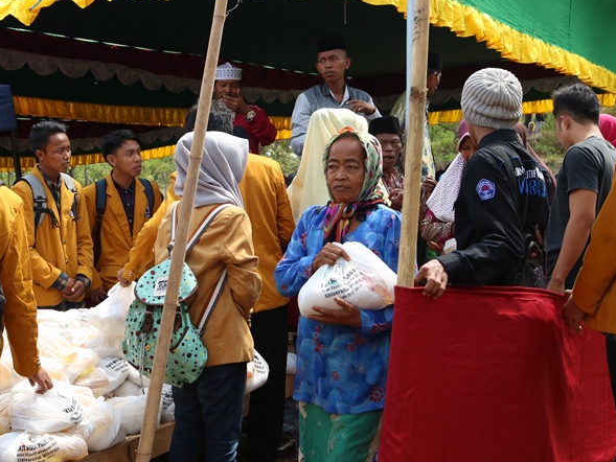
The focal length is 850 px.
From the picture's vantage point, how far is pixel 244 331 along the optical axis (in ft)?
11.4

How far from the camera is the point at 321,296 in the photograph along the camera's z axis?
3431mm

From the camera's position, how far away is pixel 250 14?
747 cm

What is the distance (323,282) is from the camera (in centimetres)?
344

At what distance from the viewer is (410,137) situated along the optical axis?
2.93 m

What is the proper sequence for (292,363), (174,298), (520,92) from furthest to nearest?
(292,363) > (520,92) > (174,298)

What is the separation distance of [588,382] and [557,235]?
637 mm

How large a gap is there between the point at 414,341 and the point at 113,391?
1903 millimetres

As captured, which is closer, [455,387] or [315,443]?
[455,387]

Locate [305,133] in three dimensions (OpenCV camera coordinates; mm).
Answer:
(-15, -596, 5212)

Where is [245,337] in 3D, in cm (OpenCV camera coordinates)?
(-26, 43, 347)

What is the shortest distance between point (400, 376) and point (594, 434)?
4.09ft

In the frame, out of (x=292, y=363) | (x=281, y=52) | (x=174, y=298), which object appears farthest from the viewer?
(x=281, y=52)

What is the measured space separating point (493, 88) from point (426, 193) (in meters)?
1.69

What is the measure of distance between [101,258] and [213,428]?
3123 mm

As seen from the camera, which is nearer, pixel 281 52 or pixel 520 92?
pixel 520 92

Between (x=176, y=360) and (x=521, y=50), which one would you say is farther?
(x=521, y=50)

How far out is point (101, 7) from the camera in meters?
7.28

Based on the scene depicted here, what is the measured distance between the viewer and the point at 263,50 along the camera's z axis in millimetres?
9324

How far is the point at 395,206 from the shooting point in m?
4.93

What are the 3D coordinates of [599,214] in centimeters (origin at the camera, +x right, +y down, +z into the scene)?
(98, -6, 299)

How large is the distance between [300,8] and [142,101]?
4.08 meters

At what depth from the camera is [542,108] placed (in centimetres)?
1109
